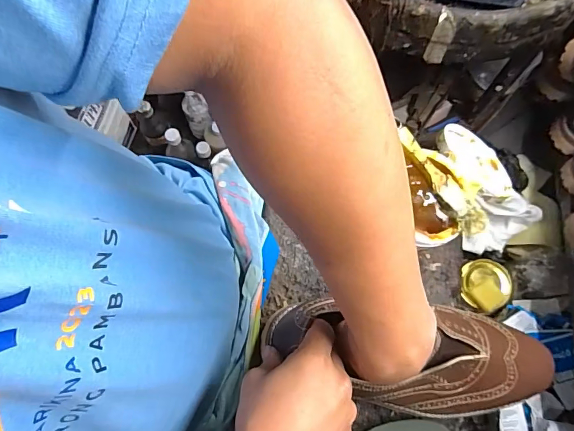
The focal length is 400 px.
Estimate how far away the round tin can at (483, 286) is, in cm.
81.6
